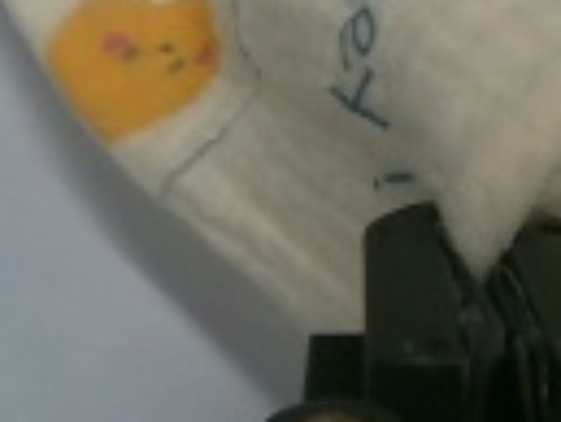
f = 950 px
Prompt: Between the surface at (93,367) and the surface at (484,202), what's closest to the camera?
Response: the surface at (484,202)

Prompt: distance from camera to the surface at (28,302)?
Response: roughly 6.9 in

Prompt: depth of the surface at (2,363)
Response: roughly 6.8 in

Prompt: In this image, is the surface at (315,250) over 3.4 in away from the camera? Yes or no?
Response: yes

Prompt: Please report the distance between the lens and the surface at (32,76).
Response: roughly 7.9 in

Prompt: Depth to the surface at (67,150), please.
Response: roughly 7.5 in

